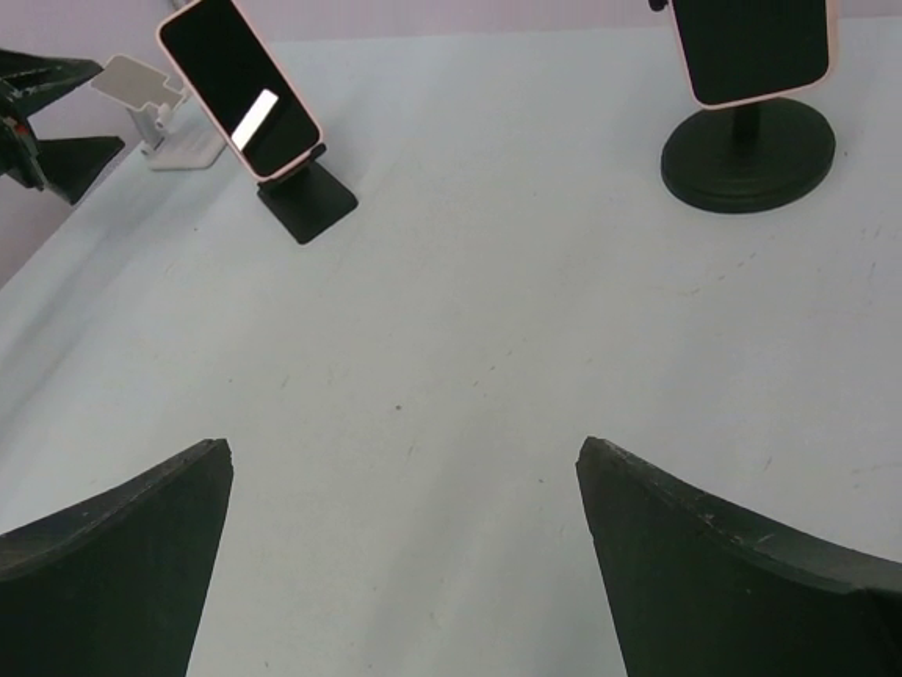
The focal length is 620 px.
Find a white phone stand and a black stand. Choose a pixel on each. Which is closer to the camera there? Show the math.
White phone stand: at (179, 137), depth ≈ 77.8 cm
Black stand: at (309, 199), depth ≈ 59.3 cm
Compare the depths: 59.3 < 77.8
Closer: black stand
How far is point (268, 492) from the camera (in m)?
0.430
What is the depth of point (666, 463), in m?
0.346
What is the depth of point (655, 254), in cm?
42.7
